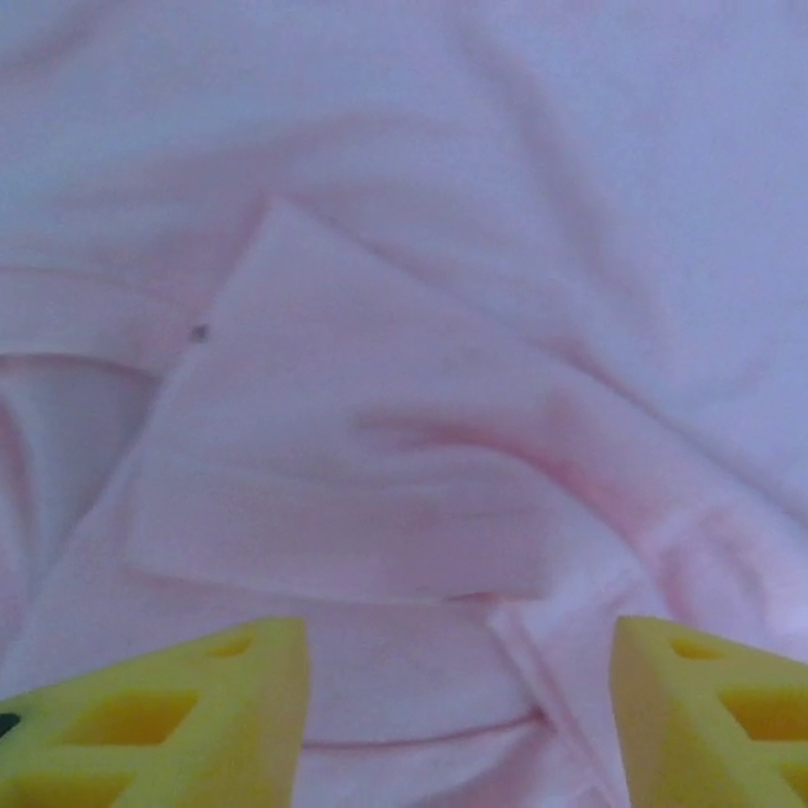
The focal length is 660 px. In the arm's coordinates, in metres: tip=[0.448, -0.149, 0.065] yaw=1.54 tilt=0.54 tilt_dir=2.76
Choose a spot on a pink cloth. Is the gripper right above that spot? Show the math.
Pink cloth: pixel (584, 298)
Where the gripper would land: (414, 587)
Error right in the image: about 0.036 m
Error up in the image: about 0.061 m
Image right, in the arm's axes = (cos(yaw), sin(yaw)) = (cos(1.54), sin(1.54)) = (0.031, 1.000)
Image up, in the arm's axes = (-sin(yaw), cos(yaw)) = (-1.000, 0.031)
Move = error right * image right + error up * image up = 0.036 * (0.031, 1.000) + 0.061 * (-1.000, 0.031) = (-0.060, 0.038) m
Target = tip + move = (0.448, -0.149) + (-0.060, 0.038) = (0.388, -0.111) m
Length of the move = sqrt((-0.060)^2 + 0.038^2) = 0.071 m
Lined up (within 0.02 m)? 0.071 >= 0.02, so no
